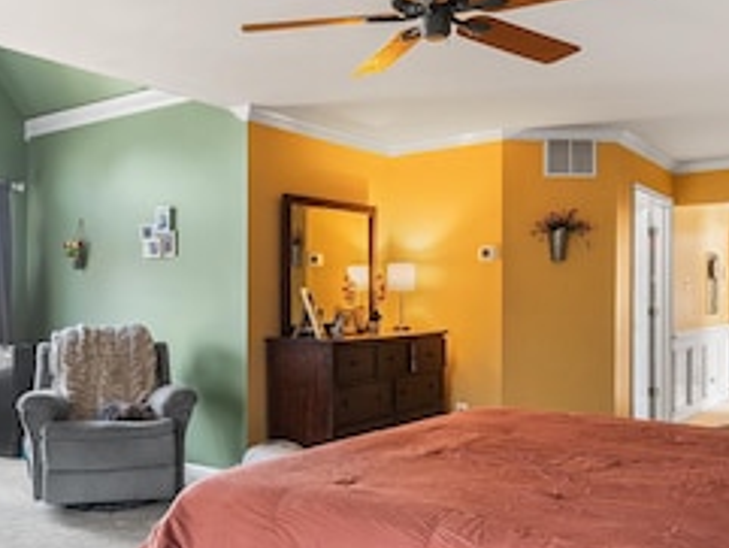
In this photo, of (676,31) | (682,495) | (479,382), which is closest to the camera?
(682,495)

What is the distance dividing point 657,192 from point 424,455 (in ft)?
19.6

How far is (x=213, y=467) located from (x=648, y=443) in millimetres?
3265

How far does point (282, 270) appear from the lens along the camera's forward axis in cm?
567

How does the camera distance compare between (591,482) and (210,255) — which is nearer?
(591,482)

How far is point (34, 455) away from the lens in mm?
4504

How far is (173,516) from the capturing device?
2.15 m

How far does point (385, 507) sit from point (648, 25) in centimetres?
302

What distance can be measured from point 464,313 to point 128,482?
3.25 m

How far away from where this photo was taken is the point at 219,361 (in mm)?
5449

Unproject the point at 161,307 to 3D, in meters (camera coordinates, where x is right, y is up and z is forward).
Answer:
(-1.54, -0.25, 5.75)

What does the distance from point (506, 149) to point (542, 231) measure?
716 mm

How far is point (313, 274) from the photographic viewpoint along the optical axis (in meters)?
5.97

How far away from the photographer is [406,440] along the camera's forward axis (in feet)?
9.27

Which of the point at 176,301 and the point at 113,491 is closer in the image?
the point at 113,491

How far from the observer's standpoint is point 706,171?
27.7ft

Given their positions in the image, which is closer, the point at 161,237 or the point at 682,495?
the point at 682,495

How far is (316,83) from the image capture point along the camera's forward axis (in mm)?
4891

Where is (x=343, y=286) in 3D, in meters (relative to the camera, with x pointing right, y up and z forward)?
(-0.22, -0.10, 6.33)

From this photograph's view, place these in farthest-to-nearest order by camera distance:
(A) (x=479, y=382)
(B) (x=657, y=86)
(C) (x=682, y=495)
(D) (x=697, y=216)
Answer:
(D) (x=697, y=216), (A) (x=479, y=382), (B) (x=657, y=86), (C) (x=682, y=495)

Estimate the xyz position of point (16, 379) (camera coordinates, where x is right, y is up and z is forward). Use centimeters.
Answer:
(-273, -83, 583)

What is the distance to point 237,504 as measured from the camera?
2.07 meters

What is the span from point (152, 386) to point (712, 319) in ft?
24.2
